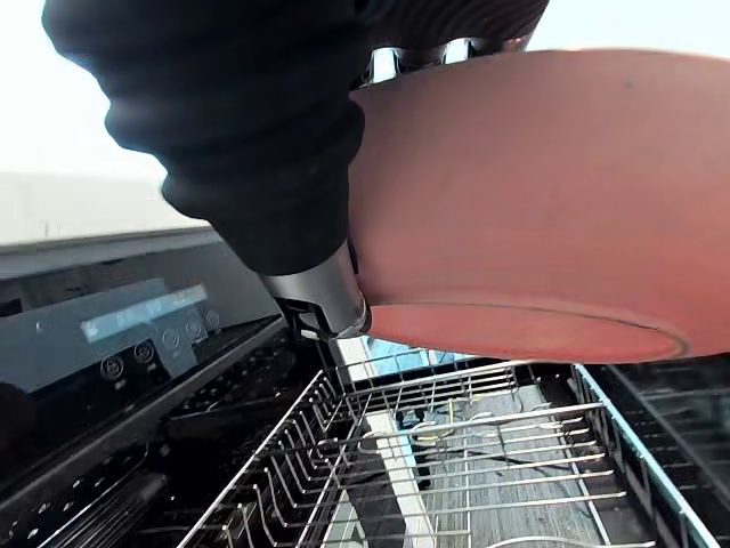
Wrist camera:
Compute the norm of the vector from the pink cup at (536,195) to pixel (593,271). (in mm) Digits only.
20

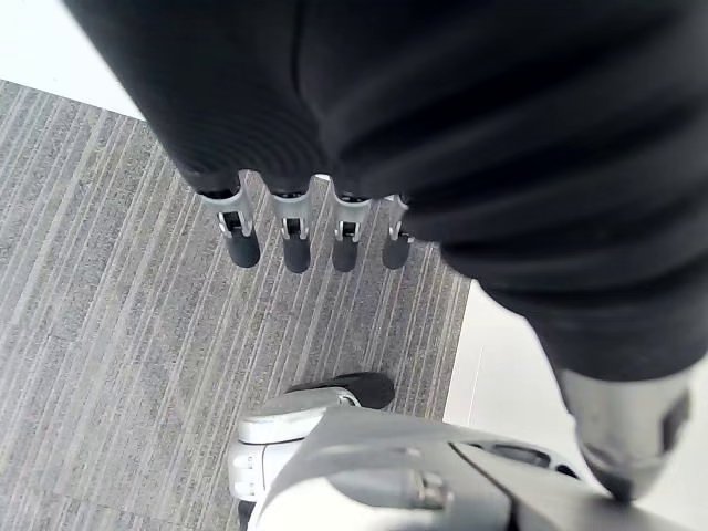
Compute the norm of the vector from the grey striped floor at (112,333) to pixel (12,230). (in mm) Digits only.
216

